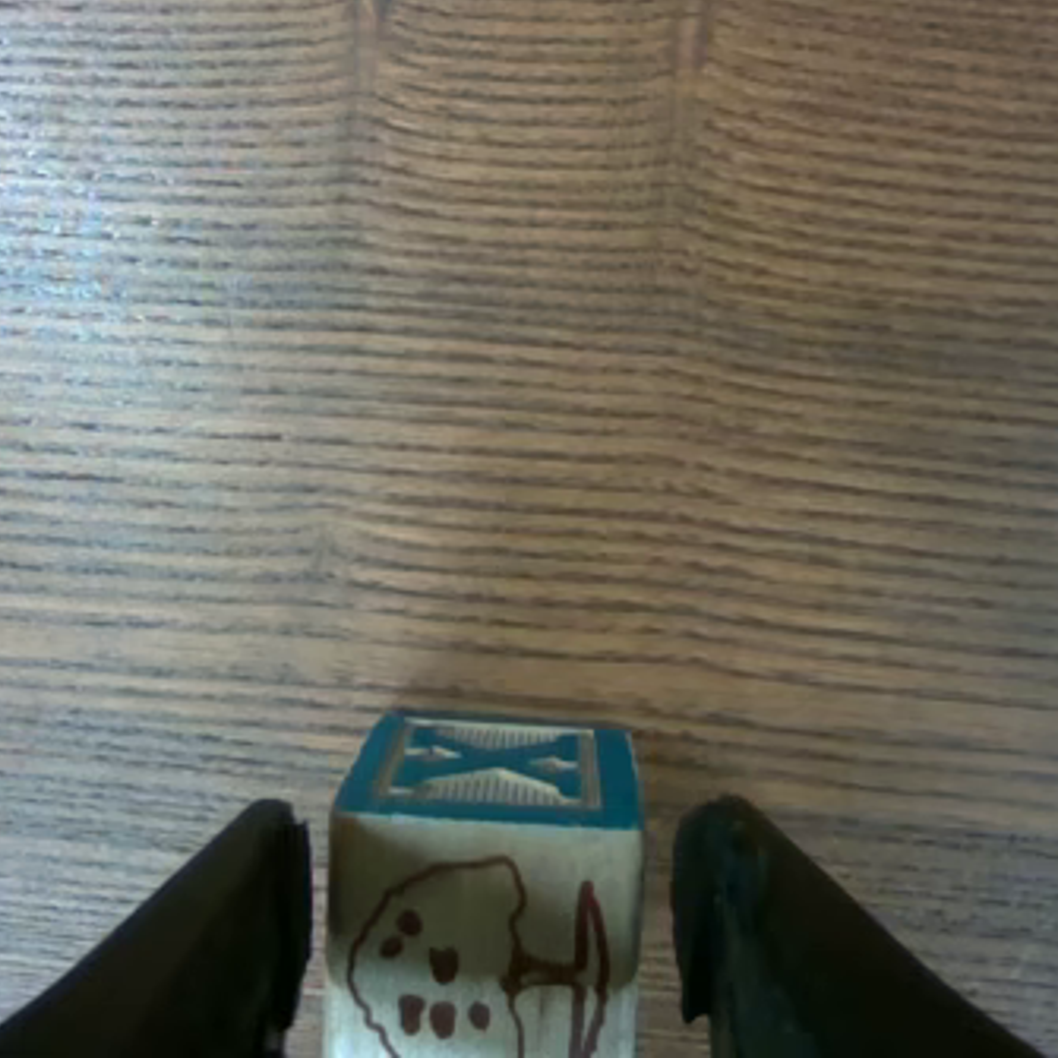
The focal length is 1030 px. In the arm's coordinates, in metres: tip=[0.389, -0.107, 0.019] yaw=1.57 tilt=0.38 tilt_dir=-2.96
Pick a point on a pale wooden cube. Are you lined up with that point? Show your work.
Pale wooden cube: pixel (481, 772)
Spot straight below the gripper: (498, 855)
Error right in the picture ~ -0.003 m
Error up in the picture ~ 0.005 m
Picture right, in the arm's axes = (cos(yaw), sin(yaw)) = (cos(1.57), sin(1.57)) = (0.001, 1.000)
Picture up, in the arm's axes = (-sin(yaw), cos(yaw)) = (-1.000, 0.001)
Move = error right * picture right + error up * picture up = -0.003 * (0.001, 1.000) + 0.005 * (-1.000, 0.001) = (-0.005, -0.003) m
Target = tip + move = (0.389, -0.107) + (-0.005, -0.003) = (0.384, -0.110) m
Length of the move = sqrt((-0.005)**2 + (-0.003)**2) = 0.006 m
Lined up (within 0.02 m)? 0.006 < 0.02, so yes
